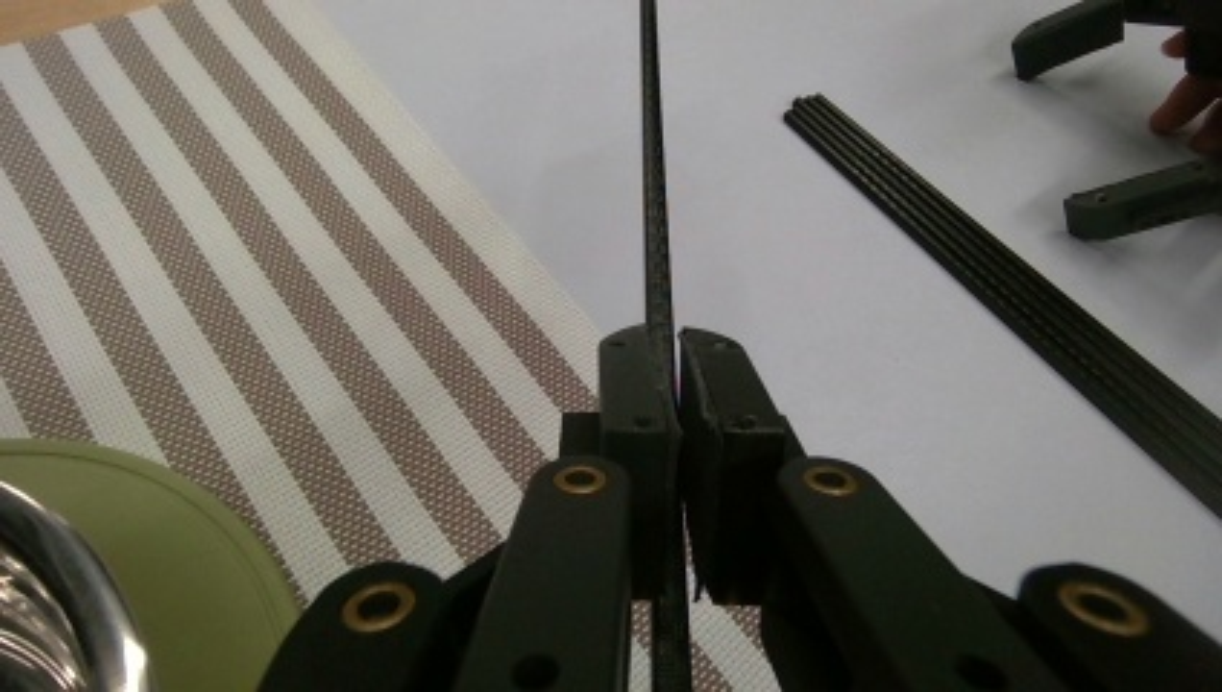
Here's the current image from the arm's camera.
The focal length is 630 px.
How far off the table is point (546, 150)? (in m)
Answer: 0.000
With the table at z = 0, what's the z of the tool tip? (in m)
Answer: 0.069
